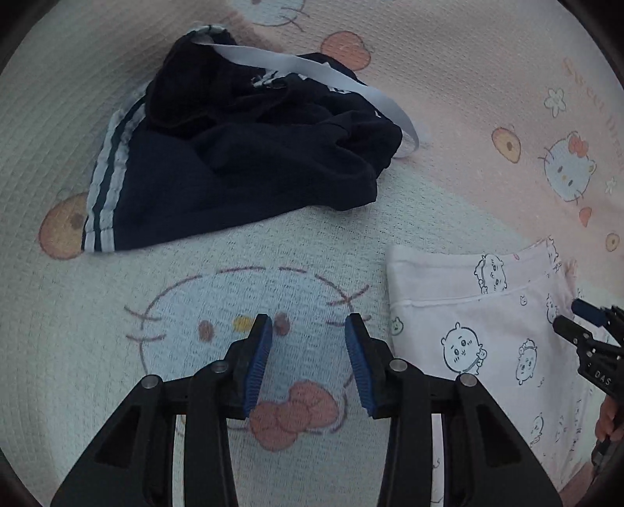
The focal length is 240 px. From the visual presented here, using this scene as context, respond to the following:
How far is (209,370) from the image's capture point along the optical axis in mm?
70

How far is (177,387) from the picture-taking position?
0.063m

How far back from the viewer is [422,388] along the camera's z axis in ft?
0.189

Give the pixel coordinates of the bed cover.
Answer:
(234, 273)

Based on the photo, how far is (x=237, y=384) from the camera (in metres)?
0.065

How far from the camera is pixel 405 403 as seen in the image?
0.053 m
